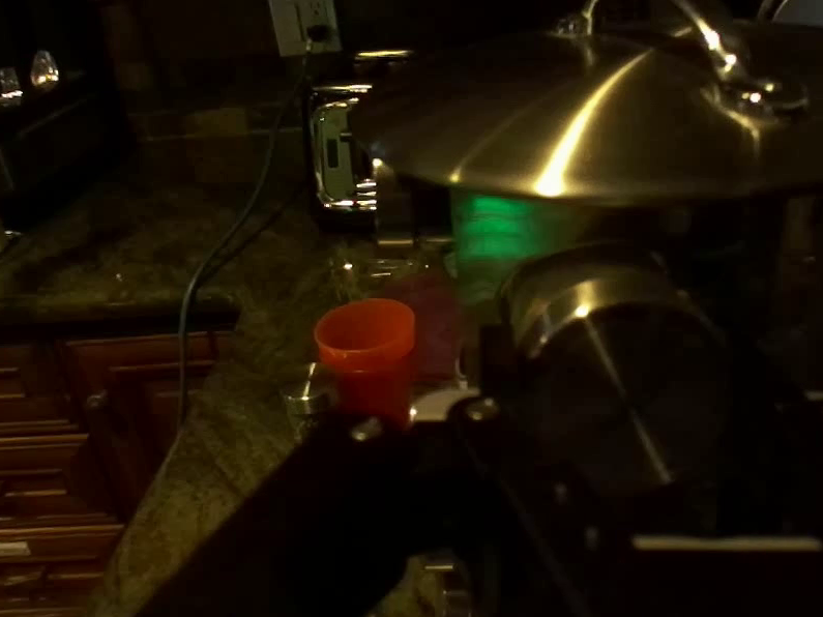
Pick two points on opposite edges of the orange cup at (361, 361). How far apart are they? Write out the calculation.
Real span ≈ 6.8 cm
Edge pixels: (320, 360), (412, 364)
Span in the image = √((412 − 320)² + (364 − 360)²) = 92 px
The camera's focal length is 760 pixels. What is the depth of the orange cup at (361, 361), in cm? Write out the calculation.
Distance from the camera = focal length × real span / span in the image = 760 × 6.8 / 92 = 56.2 cm
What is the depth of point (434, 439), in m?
0.124
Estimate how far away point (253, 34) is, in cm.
135.4
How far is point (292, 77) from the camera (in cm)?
139.0
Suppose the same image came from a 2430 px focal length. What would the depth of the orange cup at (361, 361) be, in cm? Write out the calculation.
Distance from the camera = focal length × real span / span in the image = 2430 × 6.8 / 92 = 179.6 cm
